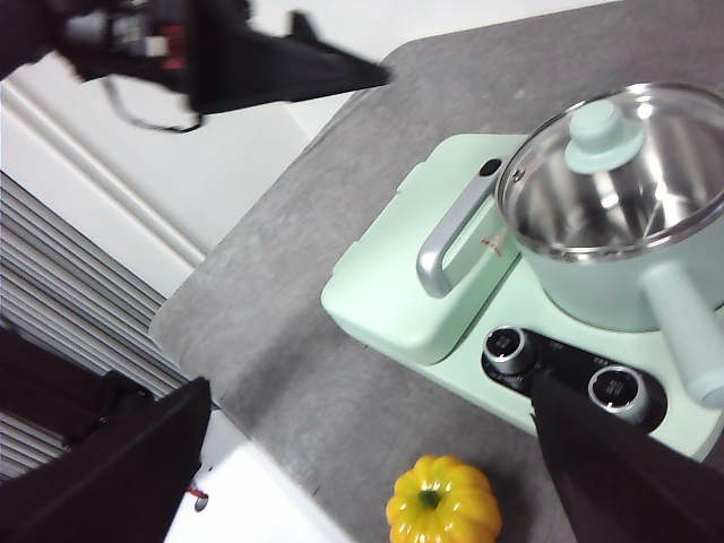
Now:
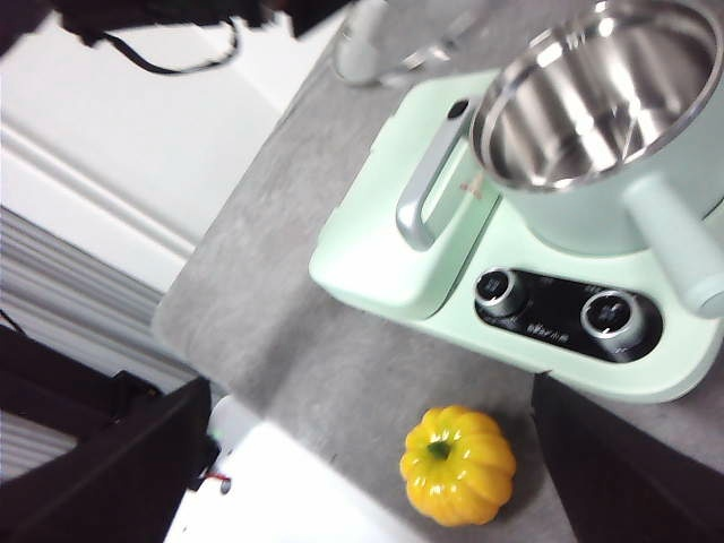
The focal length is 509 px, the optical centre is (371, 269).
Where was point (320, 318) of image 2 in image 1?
[322, 346]
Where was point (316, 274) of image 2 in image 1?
[325, 303]
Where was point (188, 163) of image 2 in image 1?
[209, 172]
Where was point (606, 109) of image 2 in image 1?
[634, 188]
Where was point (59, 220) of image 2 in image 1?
[74, 209]
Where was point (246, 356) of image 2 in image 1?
[241, 373]
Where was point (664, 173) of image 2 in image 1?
[684, 262]
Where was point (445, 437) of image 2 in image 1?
[436, 487]
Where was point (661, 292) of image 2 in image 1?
[667, 374]
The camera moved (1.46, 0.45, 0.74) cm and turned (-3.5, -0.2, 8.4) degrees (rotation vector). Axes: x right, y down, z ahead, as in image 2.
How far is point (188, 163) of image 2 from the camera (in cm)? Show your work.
Match in image 1: (209, 172)
Lens distortion: small
Corrected for the turn = (209, 172) rotated by (3.5, 0.2, -8.4) degrees = (194, 165)
Shift in x = 194 - 188 = 6 px, too small to triangulate
Depth ≈ 148.8 cm
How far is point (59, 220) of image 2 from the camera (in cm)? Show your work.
Match in image 1: (74, 209)
Lens distortion: small
Corrected for the turn = (74, 209) rotated by (3.5, 0.2, -8.4) degrees = (67, 222)
Shift in x = 67 - 59 = 8 px, too small to triangulate
Depth ≈ 134.1 cm
